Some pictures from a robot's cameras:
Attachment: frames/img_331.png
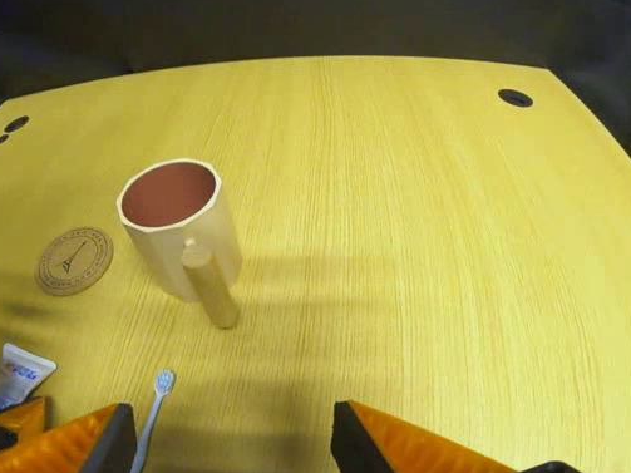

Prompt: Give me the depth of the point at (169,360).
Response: Somewhere near 27.3 cm.

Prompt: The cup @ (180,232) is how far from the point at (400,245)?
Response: 18.4 cm or so.

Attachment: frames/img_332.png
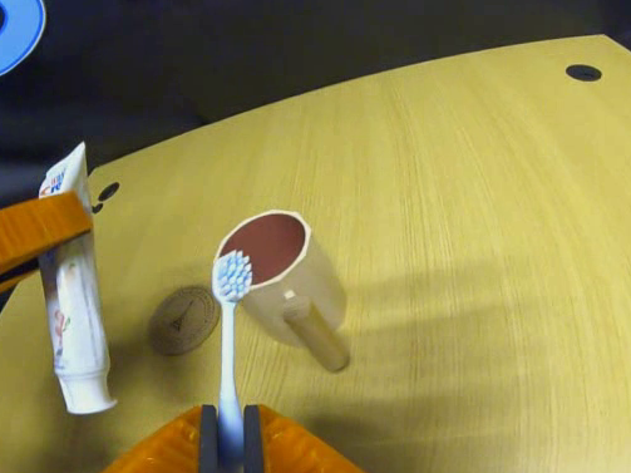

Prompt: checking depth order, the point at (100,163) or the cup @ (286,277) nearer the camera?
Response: The cup @ (286,277), by the look of it.

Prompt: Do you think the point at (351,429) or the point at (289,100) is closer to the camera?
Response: The point at (351,429) is nearer the lens.

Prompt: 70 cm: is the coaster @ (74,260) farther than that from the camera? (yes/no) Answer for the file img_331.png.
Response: No.

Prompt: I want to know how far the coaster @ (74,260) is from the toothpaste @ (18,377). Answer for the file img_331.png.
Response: Around 14.4 cm, point to point.

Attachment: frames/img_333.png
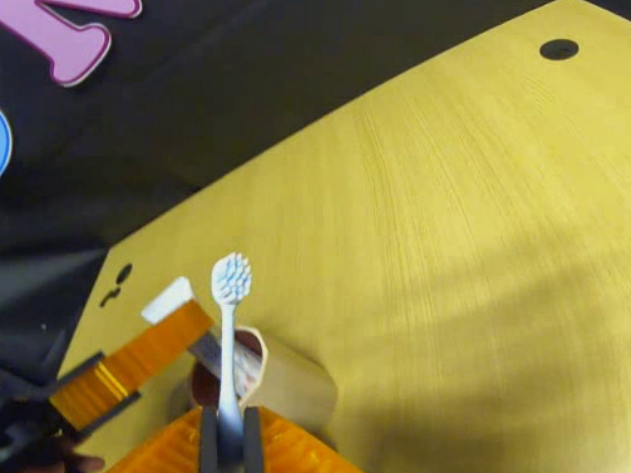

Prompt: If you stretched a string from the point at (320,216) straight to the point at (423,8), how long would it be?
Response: Looks like 34.4 cm.

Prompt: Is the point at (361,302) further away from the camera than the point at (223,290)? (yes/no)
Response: Yes.

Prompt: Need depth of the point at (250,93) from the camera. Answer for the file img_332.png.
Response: The depth is 64.2 cm.

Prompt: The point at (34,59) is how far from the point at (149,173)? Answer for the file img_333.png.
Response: Best guess: 30.9 cm.

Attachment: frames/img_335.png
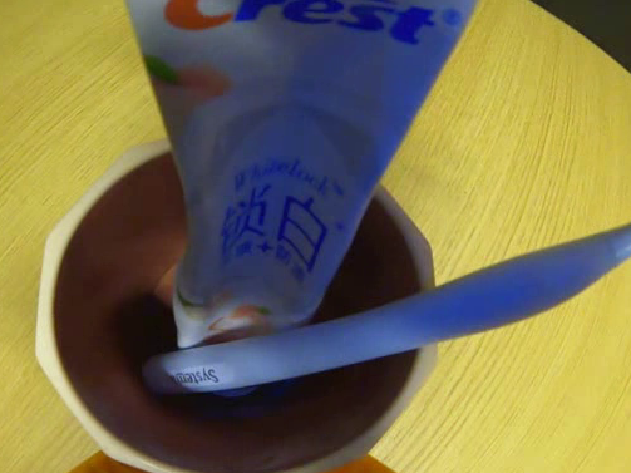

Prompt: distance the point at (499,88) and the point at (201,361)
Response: Roughly 26.6 cm in a straight line.

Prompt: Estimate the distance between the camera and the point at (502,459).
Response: 16.4 cm, roughly.

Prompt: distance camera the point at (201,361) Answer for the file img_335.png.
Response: Looks like 8.5 cm.

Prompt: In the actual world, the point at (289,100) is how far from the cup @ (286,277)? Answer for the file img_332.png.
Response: Roughly 49.2 cm.

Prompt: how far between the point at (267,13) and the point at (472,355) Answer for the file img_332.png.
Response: I get 54.1 cm.

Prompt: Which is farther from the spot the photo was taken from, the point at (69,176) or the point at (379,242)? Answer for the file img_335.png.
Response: It's the point at (69,176).

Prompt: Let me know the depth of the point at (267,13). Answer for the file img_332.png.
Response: Its depth is about 49.6 cm.

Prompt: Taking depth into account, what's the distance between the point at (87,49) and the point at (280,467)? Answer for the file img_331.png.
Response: Somewhere around 74.4 cm.

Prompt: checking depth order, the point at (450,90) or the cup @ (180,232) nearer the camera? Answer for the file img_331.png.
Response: The cup @ (180,232) is closer.

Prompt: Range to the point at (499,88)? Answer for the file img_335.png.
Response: It's roughly 24.1 cm from the lens.

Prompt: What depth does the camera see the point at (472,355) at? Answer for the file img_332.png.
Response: Approximately 26.0 cm.

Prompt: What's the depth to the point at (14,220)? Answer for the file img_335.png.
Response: Around 16.4 cm.

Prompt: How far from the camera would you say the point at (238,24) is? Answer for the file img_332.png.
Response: Its depth is about 51.1 cm.

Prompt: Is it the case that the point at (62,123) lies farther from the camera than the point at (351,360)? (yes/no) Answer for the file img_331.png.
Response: Yes.

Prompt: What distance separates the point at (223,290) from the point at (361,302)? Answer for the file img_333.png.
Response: Just about 20.5 cm.

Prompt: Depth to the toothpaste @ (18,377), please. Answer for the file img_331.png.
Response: That's 25.3 cm.

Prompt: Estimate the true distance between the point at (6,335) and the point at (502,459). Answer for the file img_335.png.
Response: Just about 26.4 cm.

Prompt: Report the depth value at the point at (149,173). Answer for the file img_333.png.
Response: About 65.4 cm.

